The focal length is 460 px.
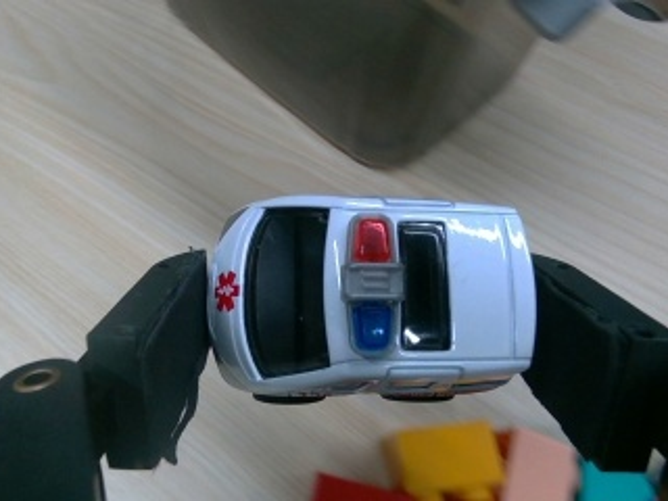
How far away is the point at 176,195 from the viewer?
0.219 meters

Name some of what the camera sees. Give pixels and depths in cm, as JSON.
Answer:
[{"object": "white toy ambulance", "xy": [376, 299], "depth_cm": 6.3}]

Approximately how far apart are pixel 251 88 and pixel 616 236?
20.3 cm

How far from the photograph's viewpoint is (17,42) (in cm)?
26.0

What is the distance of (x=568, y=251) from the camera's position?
21.8 centimetres

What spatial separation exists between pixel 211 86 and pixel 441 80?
0.435ft

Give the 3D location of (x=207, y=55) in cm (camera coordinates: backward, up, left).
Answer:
(-26.1, 11.4, 7.4)

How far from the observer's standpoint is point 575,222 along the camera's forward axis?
22.5 cm

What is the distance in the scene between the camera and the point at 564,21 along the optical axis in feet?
0.436

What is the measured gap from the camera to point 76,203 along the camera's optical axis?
0.702ft

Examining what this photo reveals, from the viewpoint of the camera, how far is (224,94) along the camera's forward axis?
248mm

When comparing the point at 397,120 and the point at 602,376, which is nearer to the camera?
the point at 602,376

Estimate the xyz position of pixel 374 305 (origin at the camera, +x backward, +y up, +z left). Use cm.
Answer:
(-6.4, -0.8, -0.6)

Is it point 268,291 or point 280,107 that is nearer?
point 268,291

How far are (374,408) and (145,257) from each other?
0.395 feet

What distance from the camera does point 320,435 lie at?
6.90 inches

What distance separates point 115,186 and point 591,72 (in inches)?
10.88

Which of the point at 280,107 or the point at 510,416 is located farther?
the point at 280,107
